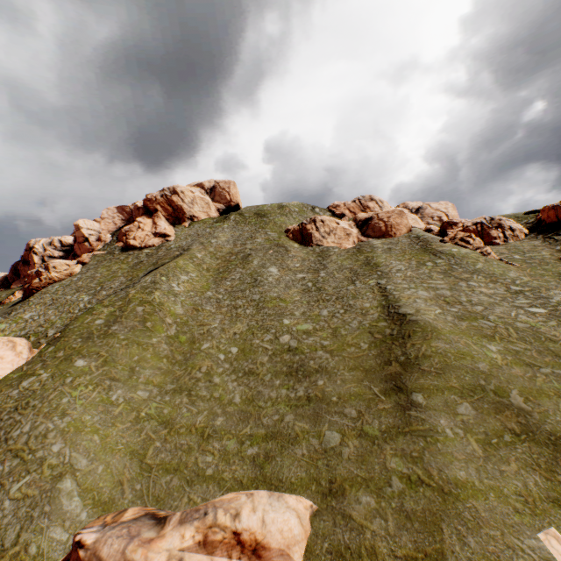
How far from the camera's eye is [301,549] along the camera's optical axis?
13.4m

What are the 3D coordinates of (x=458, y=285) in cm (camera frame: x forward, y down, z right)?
(3312, 57, 2096)

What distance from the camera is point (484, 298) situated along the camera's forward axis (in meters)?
30.1

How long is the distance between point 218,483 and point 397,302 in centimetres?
2378

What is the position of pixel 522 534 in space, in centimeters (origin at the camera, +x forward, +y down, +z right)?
(1208, 1093, 1044)

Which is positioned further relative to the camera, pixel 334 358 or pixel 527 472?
pixel 334 358

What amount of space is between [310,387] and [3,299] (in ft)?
260

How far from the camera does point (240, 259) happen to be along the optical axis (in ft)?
171

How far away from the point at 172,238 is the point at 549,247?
70622mm

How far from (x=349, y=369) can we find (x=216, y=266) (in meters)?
33.9

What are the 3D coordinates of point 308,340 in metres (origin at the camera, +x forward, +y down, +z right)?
(29.50, 6.31, 2.90)

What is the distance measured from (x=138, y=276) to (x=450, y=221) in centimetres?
5903

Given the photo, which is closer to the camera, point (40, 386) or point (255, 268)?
point (40, 386)

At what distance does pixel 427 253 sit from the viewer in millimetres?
41844

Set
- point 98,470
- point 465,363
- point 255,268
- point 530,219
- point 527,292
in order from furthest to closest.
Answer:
point 530,219
point 255,268
point 527,292
point 465,363
point 98,470

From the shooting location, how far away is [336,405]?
21000mm

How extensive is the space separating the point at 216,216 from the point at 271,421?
6470cm

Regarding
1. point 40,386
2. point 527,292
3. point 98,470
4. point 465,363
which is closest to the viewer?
point 98,470

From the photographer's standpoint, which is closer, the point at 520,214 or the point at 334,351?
the point at 334,351

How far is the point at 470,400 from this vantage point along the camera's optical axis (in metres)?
18.5

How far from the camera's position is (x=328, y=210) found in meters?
79.1

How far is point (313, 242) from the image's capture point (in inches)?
2212

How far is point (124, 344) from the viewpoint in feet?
98.2
